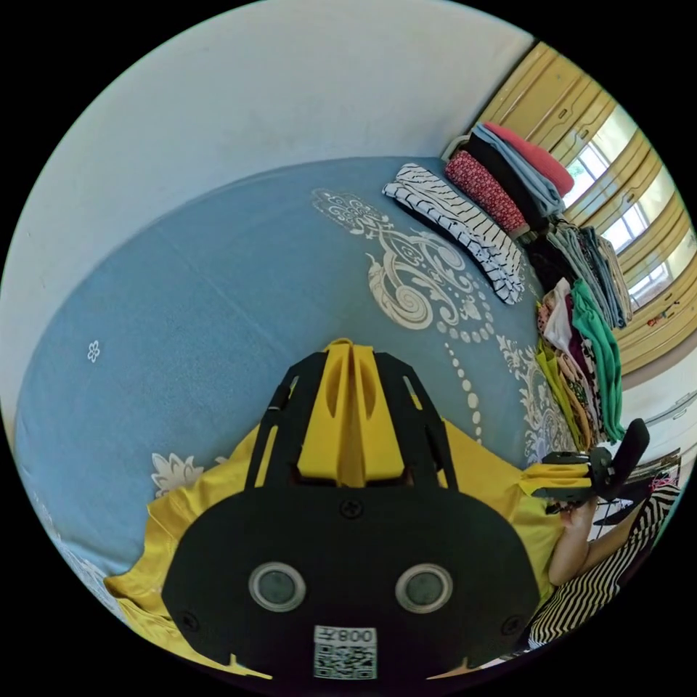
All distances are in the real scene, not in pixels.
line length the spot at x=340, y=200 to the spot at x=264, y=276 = 26.4 cm.
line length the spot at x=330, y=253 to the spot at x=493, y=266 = 39.6 cm.
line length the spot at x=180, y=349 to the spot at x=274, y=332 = 11.7 cm.
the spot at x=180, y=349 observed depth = 18.6 cm.
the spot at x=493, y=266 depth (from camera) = 40.1 cm.
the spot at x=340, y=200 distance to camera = 36.0 cm.
